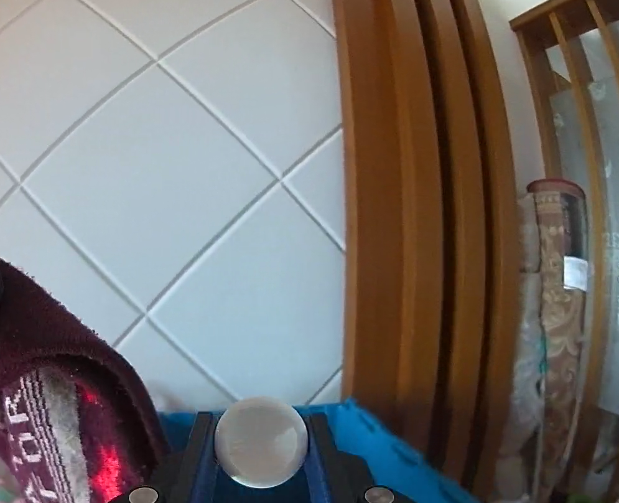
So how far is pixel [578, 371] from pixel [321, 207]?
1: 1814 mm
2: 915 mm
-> 2: 915 mm
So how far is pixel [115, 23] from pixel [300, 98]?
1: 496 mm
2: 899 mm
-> 1: 496 mm
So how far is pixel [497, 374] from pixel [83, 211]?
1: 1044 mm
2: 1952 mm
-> 1: 1044 mm
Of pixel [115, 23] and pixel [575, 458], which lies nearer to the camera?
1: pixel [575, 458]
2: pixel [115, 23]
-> 2: pixel [115, 23]
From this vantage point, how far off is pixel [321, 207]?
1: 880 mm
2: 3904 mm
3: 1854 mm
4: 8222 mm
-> 1: 880 mm
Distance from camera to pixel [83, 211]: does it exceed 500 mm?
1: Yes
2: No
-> 1: Yes
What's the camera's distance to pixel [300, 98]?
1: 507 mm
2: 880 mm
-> 2: 880 mm
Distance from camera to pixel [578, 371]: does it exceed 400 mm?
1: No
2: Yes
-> 2: Yes
